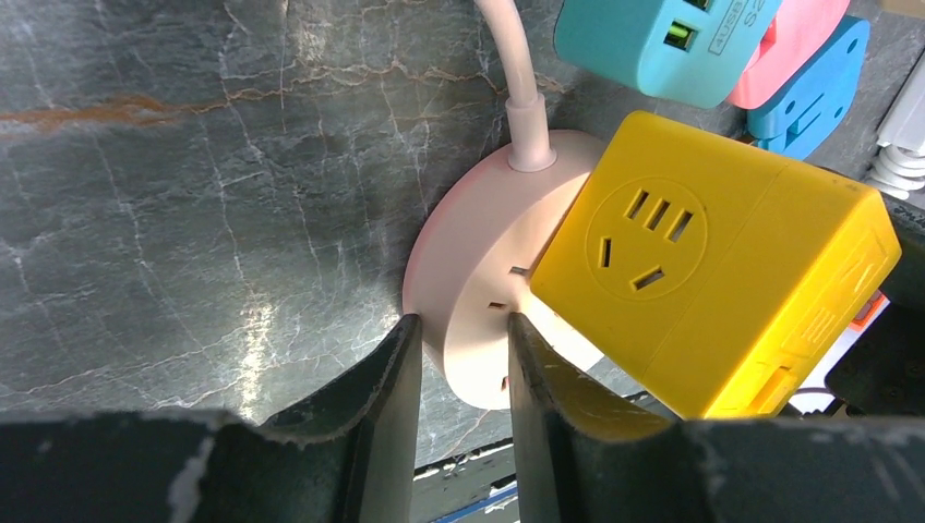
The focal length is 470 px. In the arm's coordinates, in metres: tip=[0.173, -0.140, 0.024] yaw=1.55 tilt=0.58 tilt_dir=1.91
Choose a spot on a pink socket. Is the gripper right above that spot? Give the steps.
Pink socket: pixel (469, 272)
Spot straight below the gripper: (463, 321)
Error right in the image ≈ 0.000 m
Error up in the image ≈ 0.024 m
Image right, in the arm's axes = (cos(yaw), sin(yaw)) = (cos(1.55), sin(1.55)) = (0.021, 1.000)
Image up, in the arm's axes = (-sin(yaw), cos(yaw)) = (-1.000, 0.021)
Move = error right · image right + error up · image up = 0.000 · (0.021, 1.000) + 0.024 · (-1.000, 0.021) = (-0.024, 0.001) m
Goal = tip + move = (0.173, -0.140) + (-0.024, 0.001) = (0.149, -0.139) m
Distance to move = √((-0.024)² + 0.001²) = 0.024 m
Lined up (within 0.02 m)? 0.024 ≥ 0.02, so no
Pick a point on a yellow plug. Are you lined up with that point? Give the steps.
Yellow plug: pixel (709, 262)
Spot straight below the gripper: (463, 321)
Error right in the image ≈ 0.033 m
Error up in the image ≈ 0.045 m
Image right, in the arm's axes = (cos(yaw), sin(yaw)) = (cos(1.55), sin(1.55)) = (0.021, 1.000)
Image up, in the arm's axes = (-sin(yaw), cos(yaw)) = (-1.000, 0.021)
Move = error right · image right + error up · image up = 0.033 · (0.021, 1.000) + 0.045 · (-1.000, 0.021) = (-0.044, 0.034) m
Goal = tip + move = (0.173, -0.140) + (-0.044, 0.034) = (0.129, -0.106) m
Distance to move = √((-0.044)² + 0.034²) = 0.056 m
Lined up (within 0.02 m)? 0.056 ≥ 0.02, so no
